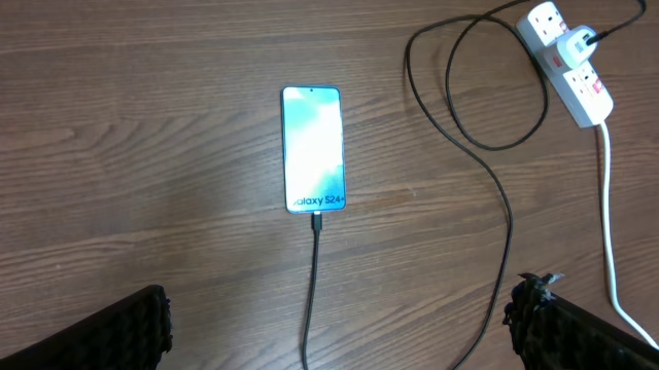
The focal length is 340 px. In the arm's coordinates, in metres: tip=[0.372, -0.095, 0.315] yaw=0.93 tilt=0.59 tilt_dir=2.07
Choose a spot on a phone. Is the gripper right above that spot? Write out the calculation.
Phone: pixel (312, 122)
Going straight down, the gripper lands at: (257, 231)
Offset right in the picture ~ 0.064 m
Offset up in the picture ~ 0.136 m
Picture right, in the arm's axes = (cos(yaw), sin(yaw)) = (cos(0.93), sin(0.93)) = (0.598, 0.802)
Picture up, in the arm's axes = (-sin(yaw), cos(yaw)) = (-0.802, 0.598)
Move = offset right * picture right + offset up * picture up = 0.064 * (0.598, 0.802) + 0.136 * (-0.802, 0.598) = (-0.071, 0.133) m
Target = tip + move = (0.372, -0.095) + (-0.071, 0.133) = (0.301, 0.038) m
Distance to move = sqrt((-0.071)**2 + 0.133**2) = 0.151 m
Lined up (within 0.02 m)? 0.151 >= 0.02, so no
